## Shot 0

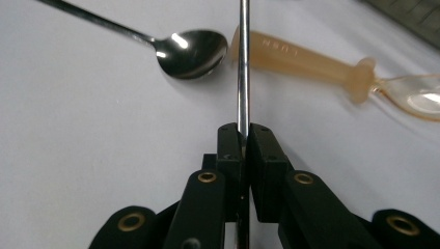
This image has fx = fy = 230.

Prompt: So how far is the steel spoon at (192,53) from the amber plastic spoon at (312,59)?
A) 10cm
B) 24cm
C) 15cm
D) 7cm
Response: D

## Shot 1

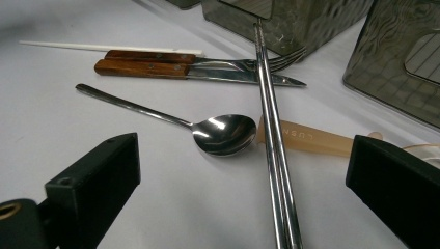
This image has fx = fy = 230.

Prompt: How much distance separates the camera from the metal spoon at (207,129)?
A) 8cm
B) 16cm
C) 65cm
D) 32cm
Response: B

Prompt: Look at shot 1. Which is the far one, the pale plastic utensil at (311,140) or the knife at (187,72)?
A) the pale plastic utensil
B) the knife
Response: B

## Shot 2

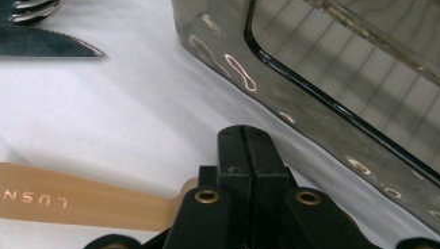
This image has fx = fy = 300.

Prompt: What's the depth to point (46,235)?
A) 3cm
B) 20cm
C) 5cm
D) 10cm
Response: D

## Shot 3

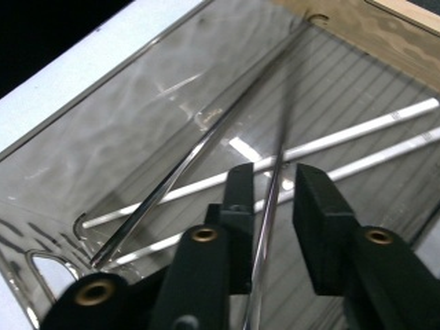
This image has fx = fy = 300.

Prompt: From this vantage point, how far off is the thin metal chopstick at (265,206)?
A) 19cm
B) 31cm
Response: A

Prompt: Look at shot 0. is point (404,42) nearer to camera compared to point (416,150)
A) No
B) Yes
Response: A

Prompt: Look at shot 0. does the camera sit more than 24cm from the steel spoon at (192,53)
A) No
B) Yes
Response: A

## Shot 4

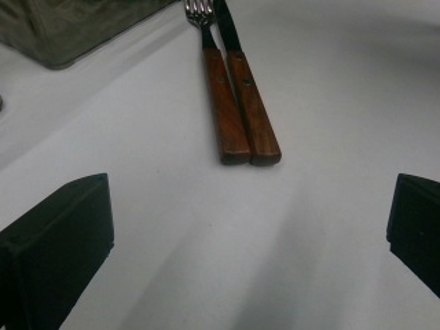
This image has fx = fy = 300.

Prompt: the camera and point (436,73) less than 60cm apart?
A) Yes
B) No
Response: A

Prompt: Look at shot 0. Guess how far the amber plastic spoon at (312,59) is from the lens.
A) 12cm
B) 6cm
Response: A

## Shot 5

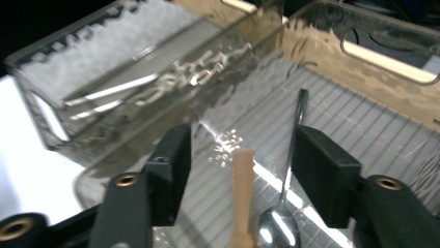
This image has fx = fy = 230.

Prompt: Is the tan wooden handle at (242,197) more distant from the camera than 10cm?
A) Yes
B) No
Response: A

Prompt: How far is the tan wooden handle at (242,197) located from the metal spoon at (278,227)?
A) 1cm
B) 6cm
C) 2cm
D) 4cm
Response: D

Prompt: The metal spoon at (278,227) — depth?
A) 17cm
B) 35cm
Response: A

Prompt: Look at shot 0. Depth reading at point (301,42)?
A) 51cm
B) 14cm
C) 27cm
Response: B

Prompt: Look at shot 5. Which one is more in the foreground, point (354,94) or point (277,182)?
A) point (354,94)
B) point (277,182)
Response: B

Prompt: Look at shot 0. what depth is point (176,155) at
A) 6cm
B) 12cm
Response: B

